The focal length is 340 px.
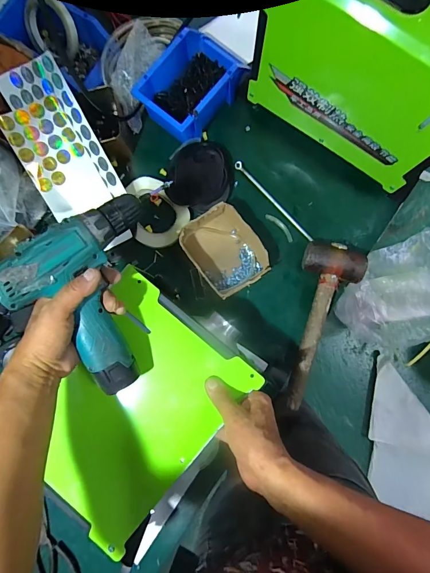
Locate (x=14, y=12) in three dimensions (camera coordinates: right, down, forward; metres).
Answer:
(-0.343, -0.468, 0.583)

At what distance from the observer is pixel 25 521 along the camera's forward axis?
0.29 m

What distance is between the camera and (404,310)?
3.276ft

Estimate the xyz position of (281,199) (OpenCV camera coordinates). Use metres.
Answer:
(0.118, -0.154, 0.604)

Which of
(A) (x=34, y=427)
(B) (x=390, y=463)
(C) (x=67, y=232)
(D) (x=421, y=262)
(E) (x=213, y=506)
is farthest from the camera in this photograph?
(B) (x=390, y=463)

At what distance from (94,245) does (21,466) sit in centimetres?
22.4

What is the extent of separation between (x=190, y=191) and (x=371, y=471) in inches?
47.91

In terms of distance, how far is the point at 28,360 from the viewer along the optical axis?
1.159ft

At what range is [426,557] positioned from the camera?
11.31 inches

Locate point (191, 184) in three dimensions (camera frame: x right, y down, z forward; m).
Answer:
(-0.040, -0.176, 0.588)

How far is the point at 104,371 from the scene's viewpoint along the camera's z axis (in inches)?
15.42

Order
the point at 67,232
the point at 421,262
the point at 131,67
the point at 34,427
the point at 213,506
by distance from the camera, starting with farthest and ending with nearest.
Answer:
the point at 421,262 → the point at 213,506 → the point at 131,67 → the point at 67,232 → the point at 34,427

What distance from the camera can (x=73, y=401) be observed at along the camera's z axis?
1.445 feet

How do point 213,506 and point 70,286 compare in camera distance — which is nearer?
point 70,286

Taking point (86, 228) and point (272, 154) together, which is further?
point (272, 154)

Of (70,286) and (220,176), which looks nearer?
(70,286)

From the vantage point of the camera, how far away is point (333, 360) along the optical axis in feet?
4.26

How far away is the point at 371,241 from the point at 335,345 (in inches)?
30.91

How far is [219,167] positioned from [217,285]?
7.94 inches

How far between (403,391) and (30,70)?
1400 millimetres

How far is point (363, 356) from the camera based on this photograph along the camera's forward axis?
4.216ft

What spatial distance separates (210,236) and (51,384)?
1.141ft

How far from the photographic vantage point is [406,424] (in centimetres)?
122.5
